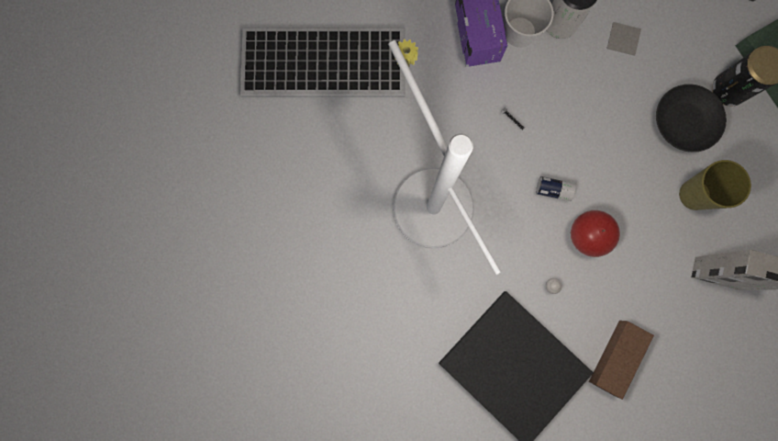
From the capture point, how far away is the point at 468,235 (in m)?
1.085

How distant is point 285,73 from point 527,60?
446mm

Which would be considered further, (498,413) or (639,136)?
(639,136)

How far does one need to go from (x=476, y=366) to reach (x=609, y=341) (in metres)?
0.238

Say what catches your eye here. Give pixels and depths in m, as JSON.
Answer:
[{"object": "battery", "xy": [555, 188], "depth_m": 1.062}, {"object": "ball", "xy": [553, 286], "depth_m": 1.046}]

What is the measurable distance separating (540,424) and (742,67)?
2.240 ft

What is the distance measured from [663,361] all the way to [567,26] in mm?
608

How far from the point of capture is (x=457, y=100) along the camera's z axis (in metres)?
1.117

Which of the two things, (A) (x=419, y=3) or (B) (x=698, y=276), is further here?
(A) (x=419, y=3)

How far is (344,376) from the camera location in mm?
1056

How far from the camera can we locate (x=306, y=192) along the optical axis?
1.097 m

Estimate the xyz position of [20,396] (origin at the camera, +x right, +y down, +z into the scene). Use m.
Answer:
(-0.637, 0.304, 1.055)

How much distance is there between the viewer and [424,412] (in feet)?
3.435

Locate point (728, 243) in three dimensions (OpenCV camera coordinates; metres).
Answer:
(0.602, 0.040, 1.081)

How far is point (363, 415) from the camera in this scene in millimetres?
1047

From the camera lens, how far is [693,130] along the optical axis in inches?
43.43

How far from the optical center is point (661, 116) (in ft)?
3.612
